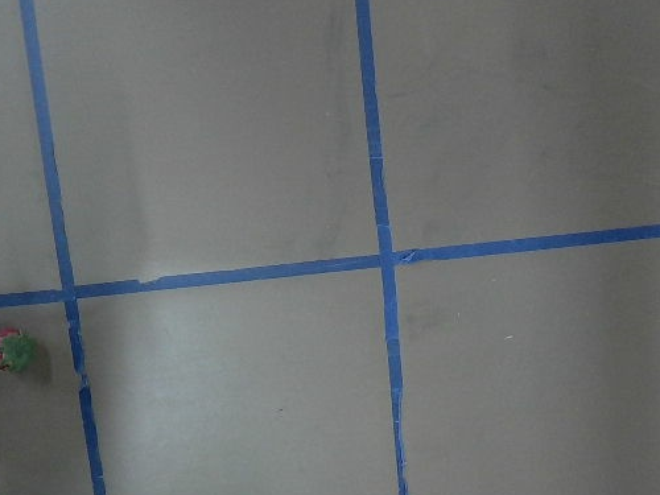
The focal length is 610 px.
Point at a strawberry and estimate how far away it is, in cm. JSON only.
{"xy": [9, 347], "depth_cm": 44.8}
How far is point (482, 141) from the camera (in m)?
0.456
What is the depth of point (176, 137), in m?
0.455
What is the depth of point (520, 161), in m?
0.458
